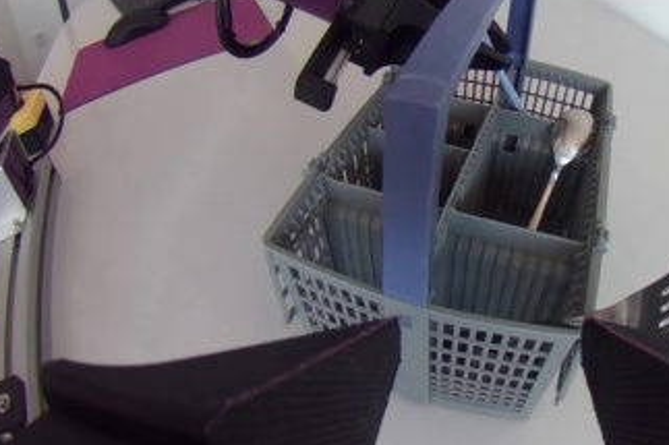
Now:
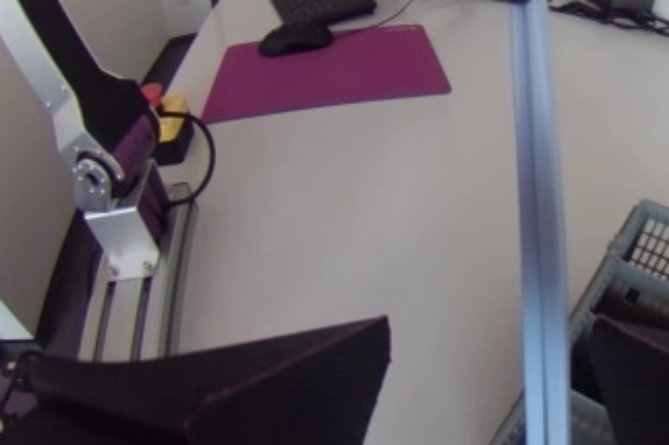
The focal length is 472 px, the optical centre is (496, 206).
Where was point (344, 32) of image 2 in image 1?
[180, 11]
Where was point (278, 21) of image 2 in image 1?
[119, 15]
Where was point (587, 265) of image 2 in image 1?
hidden
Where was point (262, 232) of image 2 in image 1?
[113, 181]
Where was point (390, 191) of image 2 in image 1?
[221, 121]
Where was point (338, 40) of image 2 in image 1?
[174, 19]
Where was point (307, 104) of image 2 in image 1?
[148, 74]
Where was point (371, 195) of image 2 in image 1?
[205, 128]
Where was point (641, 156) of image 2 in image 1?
hidden
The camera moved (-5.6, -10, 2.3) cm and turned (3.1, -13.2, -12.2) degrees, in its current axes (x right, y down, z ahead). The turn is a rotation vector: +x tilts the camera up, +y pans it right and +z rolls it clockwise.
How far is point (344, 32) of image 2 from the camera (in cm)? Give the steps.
In image 1: (180, 11)
Lens distortion: too large to triangulate
Depth by eye: about 74.5 cm
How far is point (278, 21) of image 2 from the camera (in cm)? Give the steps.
In image 1: (119, 15)
Lens distortion: too large to triangulate
Depth by eye: about 77.5 cm
